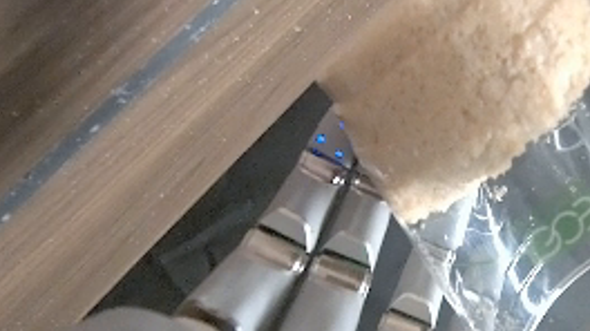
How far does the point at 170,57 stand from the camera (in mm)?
250

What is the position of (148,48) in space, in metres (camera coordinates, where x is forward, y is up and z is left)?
(0.229, 0.039, 0.052)

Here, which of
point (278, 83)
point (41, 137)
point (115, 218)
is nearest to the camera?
point (41, 137)

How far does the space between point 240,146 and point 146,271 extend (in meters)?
0.139

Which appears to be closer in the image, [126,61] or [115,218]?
[126,61]

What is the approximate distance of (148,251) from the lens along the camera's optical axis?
509 millimetres

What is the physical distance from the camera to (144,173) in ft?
1.096

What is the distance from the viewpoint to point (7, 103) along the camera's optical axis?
188mm

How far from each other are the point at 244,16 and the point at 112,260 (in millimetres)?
227

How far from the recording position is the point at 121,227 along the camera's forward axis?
0.383m

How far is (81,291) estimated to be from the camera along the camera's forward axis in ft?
1.380

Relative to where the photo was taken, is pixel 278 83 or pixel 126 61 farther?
pixel 278 83

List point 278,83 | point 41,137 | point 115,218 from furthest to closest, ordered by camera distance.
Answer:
point 278,83
point 115,218
point 41,137

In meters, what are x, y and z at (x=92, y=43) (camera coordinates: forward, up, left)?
(0.199, 0.034, 0.061)

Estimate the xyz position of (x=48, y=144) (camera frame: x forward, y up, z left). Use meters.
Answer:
(0.224, 0.004, 0.086)

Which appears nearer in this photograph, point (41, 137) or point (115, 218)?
point (41, 137)

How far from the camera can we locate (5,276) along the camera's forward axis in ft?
0.934

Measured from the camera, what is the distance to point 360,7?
479 millimetres

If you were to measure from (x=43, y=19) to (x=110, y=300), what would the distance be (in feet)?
1.228

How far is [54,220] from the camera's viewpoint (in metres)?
0.283

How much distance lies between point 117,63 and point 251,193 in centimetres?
30.7

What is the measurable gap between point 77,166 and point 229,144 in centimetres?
19.0

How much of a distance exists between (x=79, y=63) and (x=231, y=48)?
0.108m
